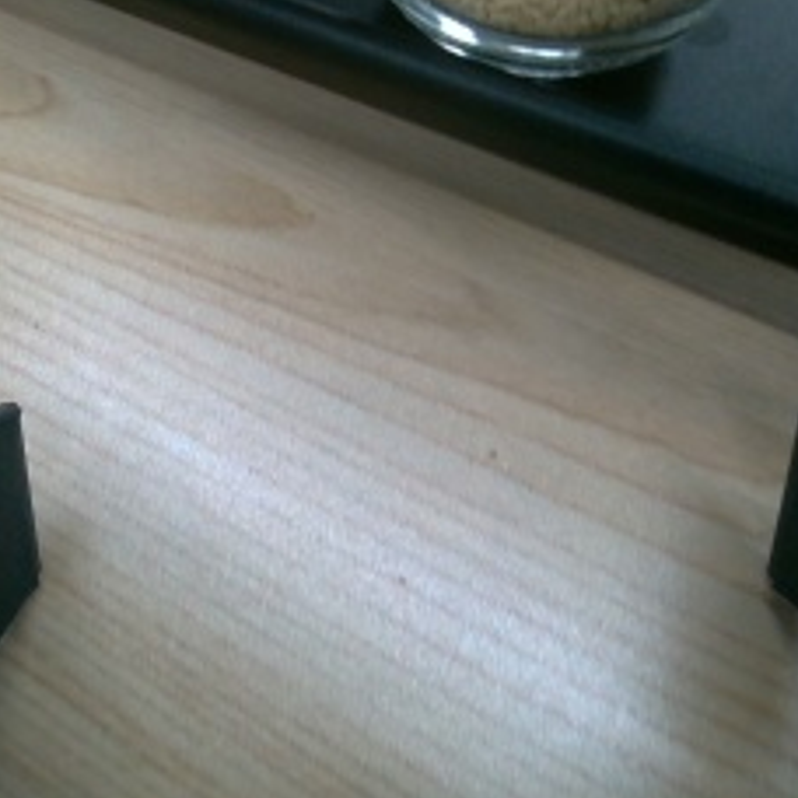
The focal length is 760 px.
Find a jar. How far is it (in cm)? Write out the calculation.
Location: (544, 19)
Edges: (411, 19), (701, 19)
Apparent size = 701 − 411 = 290 px
Real size ≈ 4.1 cm
Depth = focal length × real size / apparent size = 760 × 4.1 / 290 = 10.7 cm
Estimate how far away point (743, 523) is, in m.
0.099
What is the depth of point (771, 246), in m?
0.118
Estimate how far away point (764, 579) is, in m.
0.096
